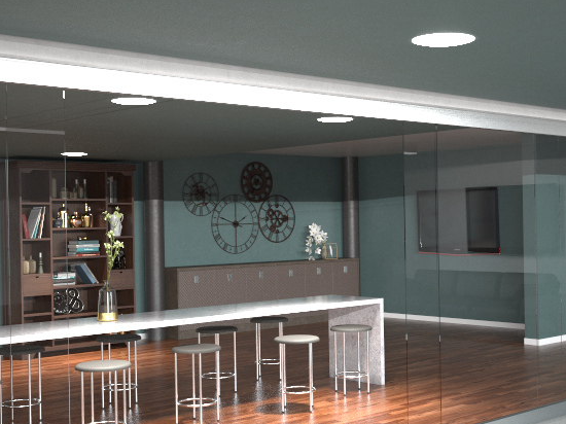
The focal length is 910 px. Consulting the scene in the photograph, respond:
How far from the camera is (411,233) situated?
16.6ft

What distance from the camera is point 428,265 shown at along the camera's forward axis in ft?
16.9

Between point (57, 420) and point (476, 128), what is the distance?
303 centimetres

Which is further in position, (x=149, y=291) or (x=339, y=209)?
(x=339, y=209)

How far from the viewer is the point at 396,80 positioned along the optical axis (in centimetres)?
459

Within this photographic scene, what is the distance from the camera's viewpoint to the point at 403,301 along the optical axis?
1219 cm

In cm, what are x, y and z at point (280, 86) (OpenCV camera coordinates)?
(-1, -59, 434)

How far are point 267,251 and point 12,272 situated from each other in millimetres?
8416

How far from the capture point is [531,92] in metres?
5.04

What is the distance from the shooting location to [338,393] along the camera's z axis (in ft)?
23.0

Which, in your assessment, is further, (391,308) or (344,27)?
(391,308)

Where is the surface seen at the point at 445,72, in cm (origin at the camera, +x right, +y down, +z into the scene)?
(78, -67, 435)

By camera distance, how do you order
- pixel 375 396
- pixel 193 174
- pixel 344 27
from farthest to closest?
pixel 193 174 > pixel 375 396 > pixel 344 27

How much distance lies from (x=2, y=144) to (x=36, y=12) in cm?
66

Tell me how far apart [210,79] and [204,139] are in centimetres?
362

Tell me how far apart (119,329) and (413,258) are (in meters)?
1.94

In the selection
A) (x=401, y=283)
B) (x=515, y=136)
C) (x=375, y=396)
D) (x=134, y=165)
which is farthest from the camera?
(x=401, y=283)

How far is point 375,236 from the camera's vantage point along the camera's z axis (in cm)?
1259

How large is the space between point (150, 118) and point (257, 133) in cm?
126

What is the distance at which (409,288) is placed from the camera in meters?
5.04

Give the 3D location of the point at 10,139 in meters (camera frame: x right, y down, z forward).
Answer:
(-1.04, -0.28, 3.58)

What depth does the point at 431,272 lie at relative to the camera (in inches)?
204

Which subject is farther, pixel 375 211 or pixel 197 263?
pixel 375 211
